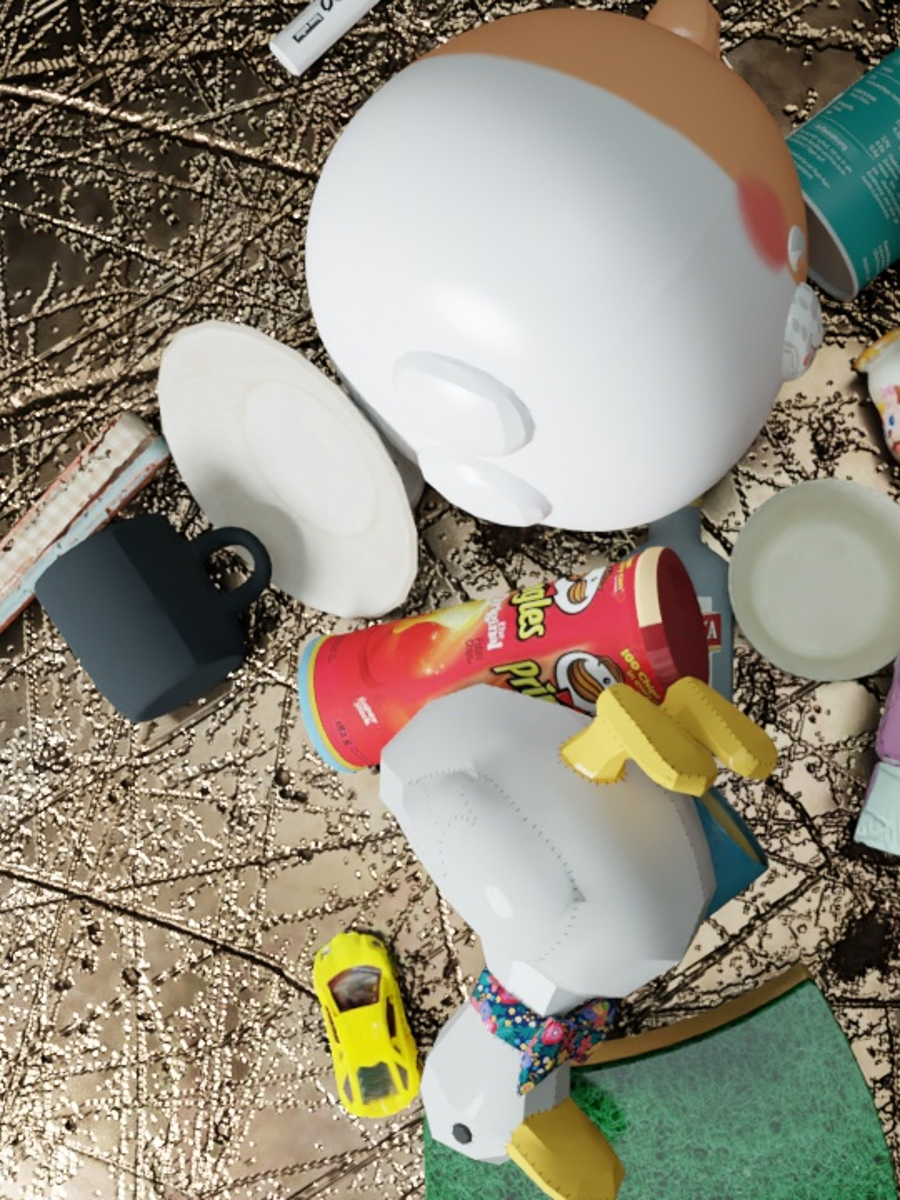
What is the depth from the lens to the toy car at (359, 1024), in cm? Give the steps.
Edge pixels: (345, 932), (389, 1116)
True size across the line of sight ~ 11.0 cm
Size in the image = sqrt((389 - 345)**2 + (1116 - 932)**2) = 189 px
Focal length ~ 1530 px
Depth = focal length * true size / size in the image = 1530 * 11.0 / 189 = 89.0 cm
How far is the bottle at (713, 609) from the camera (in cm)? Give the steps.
Edge pixels: (650, 523), (731, 696)
True size across the line of sight ~ 11.2 cm
Size in the image = sqrt((731 - 650)**2 + (696 - 523)**2) = 191 px
Depth = focal length * true size / size in the image = 1530 * 11.2 / 191 = 89.7 cm
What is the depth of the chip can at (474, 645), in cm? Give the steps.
Edge pixels: (301, 720), (702, 611)
True size across the line of sight ~ 23.1 cm
Size in the image = sqrt((702 - 301)**2 + (720 - 611)**2) = 416 px
Depth = focal length * true size / size in the image = 1530 * 23.1 / 416 = 85.0 cm
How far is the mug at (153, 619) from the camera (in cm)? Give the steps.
Edge pixels: (79, 662), (260, 541)
True size across the line of sight ~ 12.6 cm
Size in the image = sqrt((260 - 79)**2 + (662 - 541)**2) = 218 px
Depth = focal length * true size / size in the image = 1530 * 12.6 / 218 = 88.4 cm
